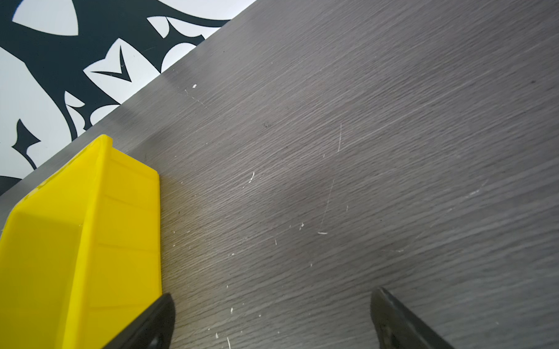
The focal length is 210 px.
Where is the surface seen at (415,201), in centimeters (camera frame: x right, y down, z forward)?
(9.2, 1.7, 14.3)

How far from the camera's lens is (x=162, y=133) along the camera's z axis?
32.2 cm

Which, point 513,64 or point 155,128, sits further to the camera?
point 155,128

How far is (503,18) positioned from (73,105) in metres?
0.700

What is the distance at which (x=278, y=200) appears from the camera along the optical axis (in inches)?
7.38

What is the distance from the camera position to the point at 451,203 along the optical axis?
13.5cm

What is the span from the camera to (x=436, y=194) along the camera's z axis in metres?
0.140

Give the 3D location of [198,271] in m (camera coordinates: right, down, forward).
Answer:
(-0.076, 0.085, 0.194)

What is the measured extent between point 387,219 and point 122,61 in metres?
0.533

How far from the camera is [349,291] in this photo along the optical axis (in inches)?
5.46

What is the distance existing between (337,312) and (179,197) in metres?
0.200

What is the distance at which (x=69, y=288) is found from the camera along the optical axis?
0.835 feet

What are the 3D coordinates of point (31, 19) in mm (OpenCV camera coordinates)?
(-413, -243, 339)

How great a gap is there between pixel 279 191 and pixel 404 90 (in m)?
0.135

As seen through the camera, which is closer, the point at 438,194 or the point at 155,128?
the point at 438,194

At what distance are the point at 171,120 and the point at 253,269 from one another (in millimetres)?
264

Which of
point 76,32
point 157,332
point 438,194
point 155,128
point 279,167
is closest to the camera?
point 157,332

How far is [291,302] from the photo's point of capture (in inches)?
5.95

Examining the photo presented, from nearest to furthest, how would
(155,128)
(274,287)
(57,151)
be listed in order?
1. (274,287)
2. (155,128)
3. (57,151)

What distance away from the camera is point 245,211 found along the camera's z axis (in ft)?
0.649

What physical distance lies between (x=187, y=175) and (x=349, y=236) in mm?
198

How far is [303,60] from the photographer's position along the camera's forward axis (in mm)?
249

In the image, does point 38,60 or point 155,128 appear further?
point 38,60
